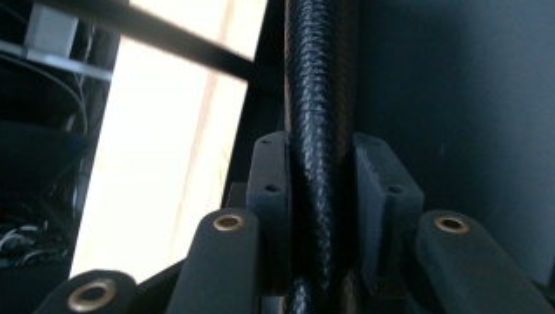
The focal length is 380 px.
The textured black post located at (x=318, y=65) appears at a camera distance of 4.1 inches.
Pixel (x=421, y=126) appears at a camera distance of 6.7 inches.
Pixel (x=320, y=60) appears at a camera distance of 4.1 inches.
